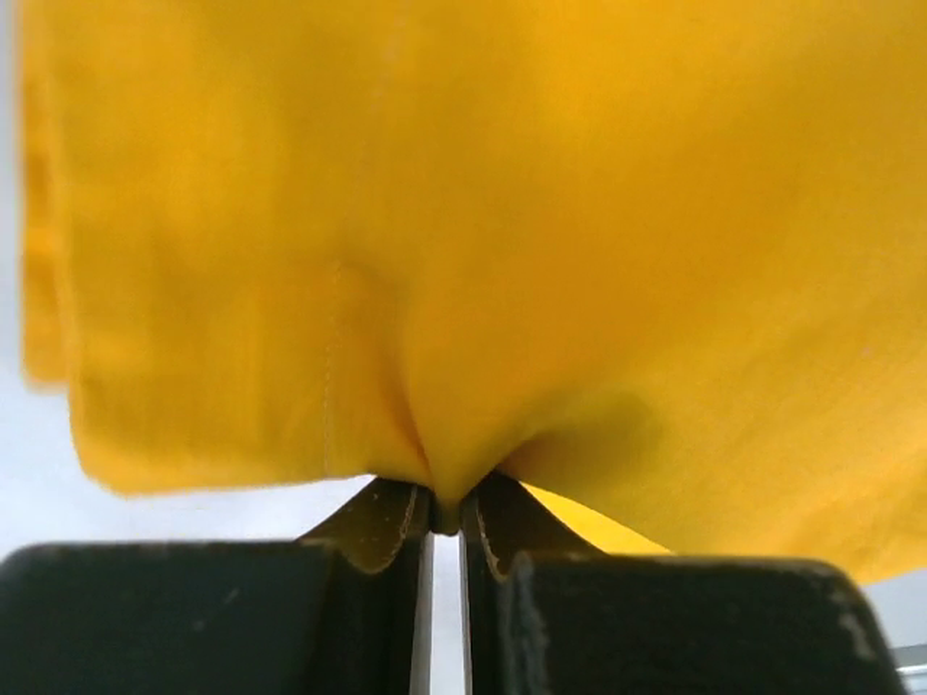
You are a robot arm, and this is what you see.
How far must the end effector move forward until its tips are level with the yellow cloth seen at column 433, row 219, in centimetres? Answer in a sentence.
In the gripper's forward direction, the gap from the tips to the yellow cloth seen at column 433, row 219 measures 0.8 cm.

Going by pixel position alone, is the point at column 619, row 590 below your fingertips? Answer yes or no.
Yes.

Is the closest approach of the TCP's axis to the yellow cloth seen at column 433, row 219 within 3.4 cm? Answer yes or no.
No

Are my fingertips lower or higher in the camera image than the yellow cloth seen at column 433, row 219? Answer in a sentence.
The fingertips are lower in the camera image.

